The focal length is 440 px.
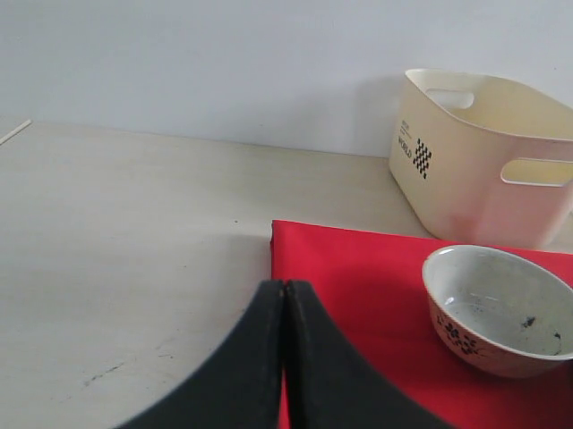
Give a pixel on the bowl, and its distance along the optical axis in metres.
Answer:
[497,305], 0.380 metres

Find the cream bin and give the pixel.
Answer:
[474, 171]

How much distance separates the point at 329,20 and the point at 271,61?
3.82 inches

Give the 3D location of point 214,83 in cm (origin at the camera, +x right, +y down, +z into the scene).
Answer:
(-10.3, -16.3, 64.7)

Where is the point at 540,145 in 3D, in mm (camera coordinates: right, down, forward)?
(236, -46, 412)

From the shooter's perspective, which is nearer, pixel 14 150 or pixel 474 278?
pixel 474 278

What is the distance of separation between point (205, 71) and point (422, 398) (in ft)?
1.672

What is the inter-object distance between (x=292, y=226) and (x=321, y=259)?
55 millimetres

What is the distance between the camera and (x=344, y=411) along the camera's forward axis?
62mm

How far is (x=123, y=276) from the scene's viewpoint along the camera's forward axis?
15.88 inches

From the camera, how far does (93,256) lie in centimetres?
42.1

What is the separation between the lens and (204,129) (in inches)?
26.94

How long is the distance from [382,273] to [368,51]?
1.127 feet

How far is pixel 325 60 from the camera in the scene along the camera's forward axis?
629mm

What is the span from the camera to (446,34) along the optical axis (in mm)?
610

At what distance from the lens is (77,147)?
615 mm

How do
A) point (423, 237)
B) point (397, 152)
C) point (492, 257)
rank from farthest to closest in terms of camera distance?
point (397, 152), point (423, 237), point (492, 257)

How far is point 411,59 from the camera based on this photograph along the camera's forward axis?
0.627 meters

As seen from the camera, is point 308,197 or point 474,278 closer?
point 474,278
